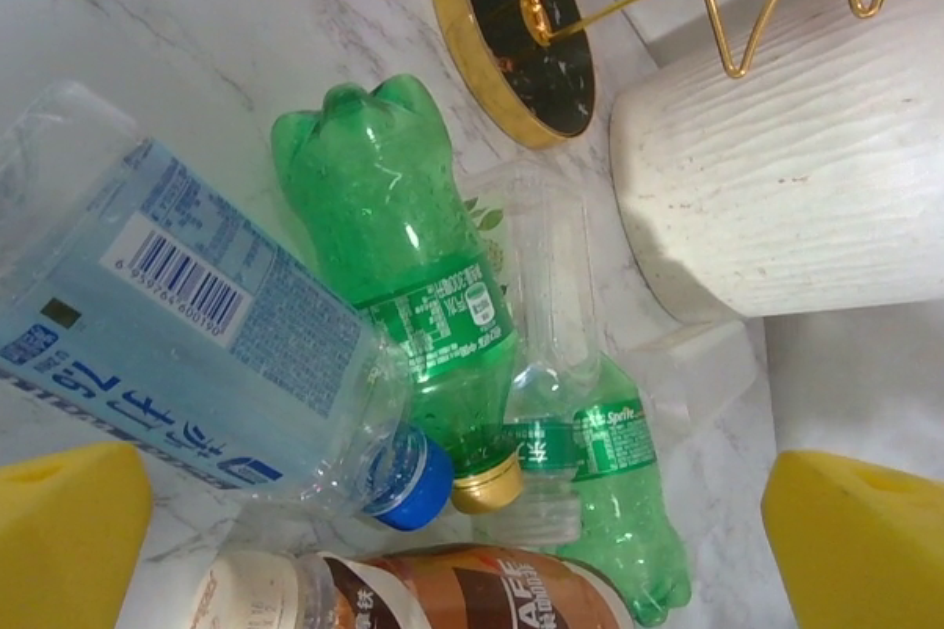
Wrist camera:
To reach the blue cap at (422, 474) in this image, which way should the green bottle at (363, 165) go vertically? Down
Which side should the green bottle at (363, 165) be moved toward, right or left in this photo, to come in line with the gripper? Right
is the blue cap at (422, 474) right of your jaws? No
